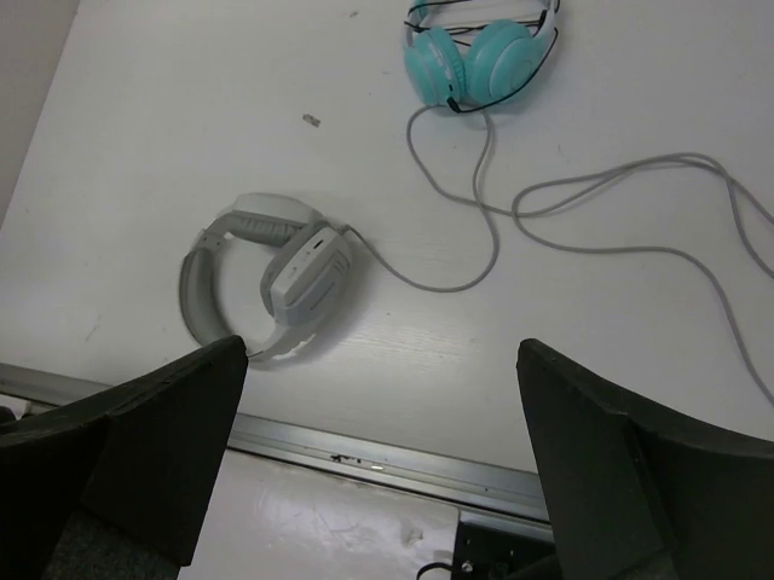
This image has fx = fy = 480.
If only the left half of the picture were kept, would the headphones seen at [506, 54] be cropped out?
Yes.
Would rotating the camera to the left push the headphones further from the centre of view?
Yes.
